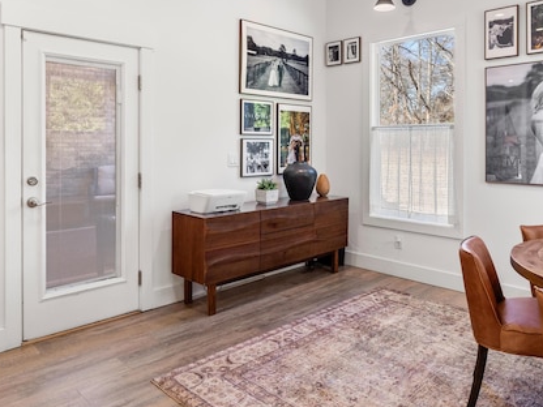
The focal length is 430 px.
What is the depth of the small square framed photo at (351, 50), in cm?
482.4
